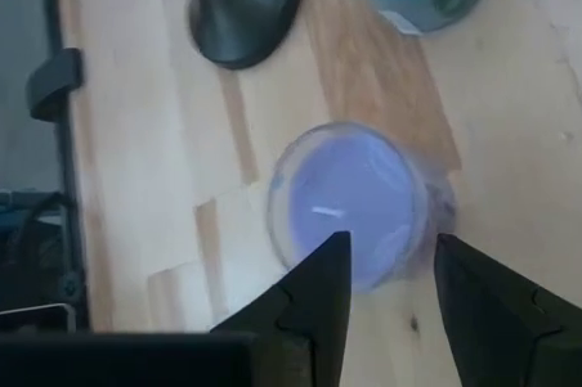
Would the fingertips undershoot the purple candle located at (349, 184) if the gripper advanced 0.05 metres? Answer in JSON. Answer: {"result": false}
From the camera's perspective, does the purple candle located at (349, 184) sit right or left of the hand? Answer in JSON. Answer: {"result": "left"}
